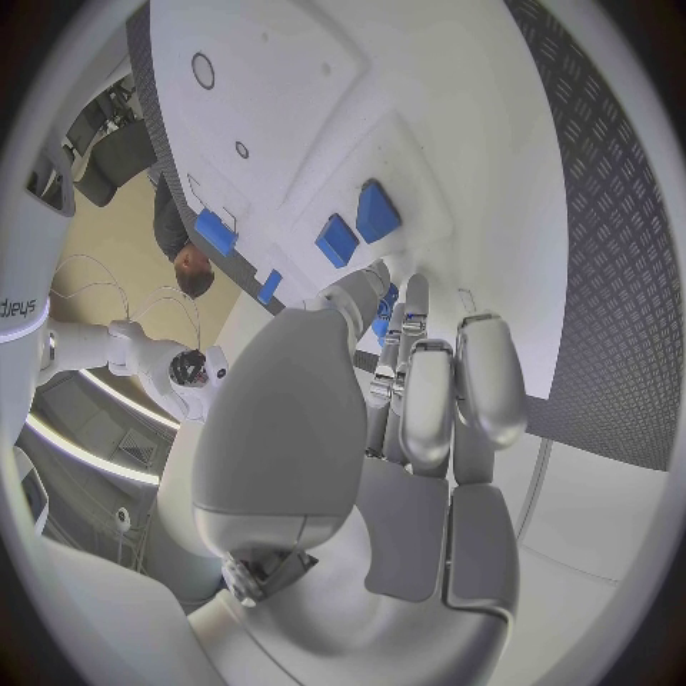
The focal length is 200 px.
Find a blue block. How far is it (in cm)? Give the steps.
Pixel: (336, 239)
Edge pixels: (324, 226), (350, 256)
Apparent size = √((350 − 324)² + (256 − 226)²) = 40 px
Physical size ≈ 2.1 cm
Depth = focal length × physical size ÷ apparent size = 200 × 2.1 ÷ 40 = 10.5 cm
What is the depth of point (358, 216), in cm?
8.2
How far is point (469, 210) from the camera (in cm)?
6.9
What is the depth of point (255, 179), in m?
0.120
